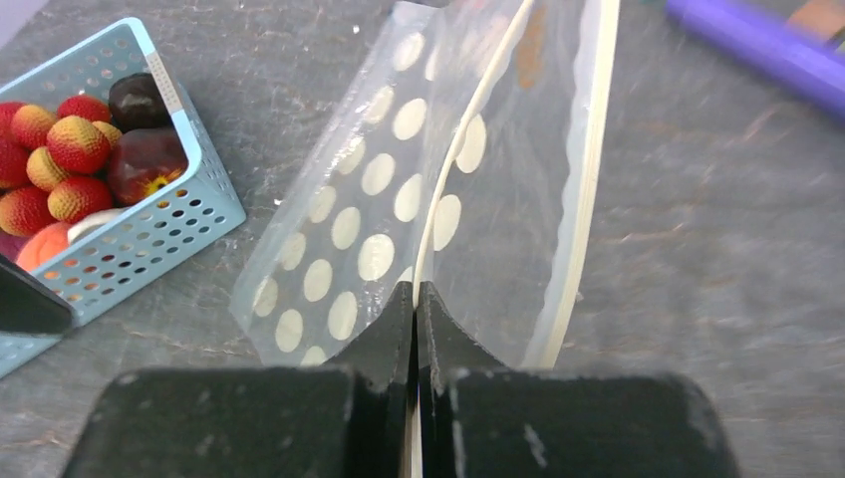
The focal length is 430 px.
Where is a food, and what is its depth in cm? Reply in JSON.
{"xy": [78, 143], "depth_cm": 30.2}
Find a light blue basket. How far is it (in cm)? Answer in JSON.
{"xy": [183, 218], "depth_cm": 32.0}
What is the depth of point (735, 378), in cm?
25.6
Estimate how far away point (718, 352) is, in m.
0.263
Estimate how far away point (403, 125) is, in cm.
37.5
